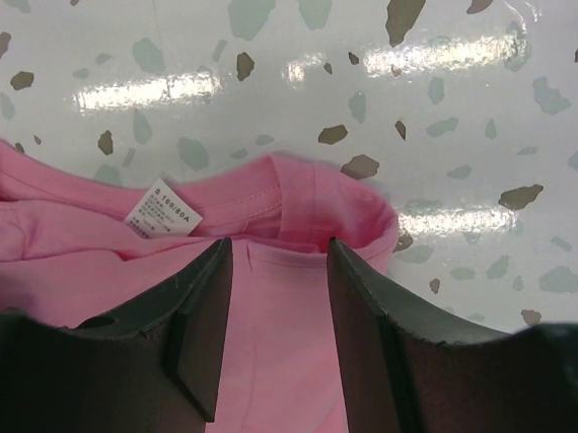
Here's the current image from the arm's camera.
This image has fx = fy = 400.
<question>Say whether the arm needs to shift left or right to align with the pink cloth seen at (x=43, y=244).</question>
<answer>Left</answer>
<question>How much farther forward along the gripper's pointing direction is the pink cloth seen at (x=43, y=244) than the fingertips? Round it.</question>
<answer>4 cm</answer>
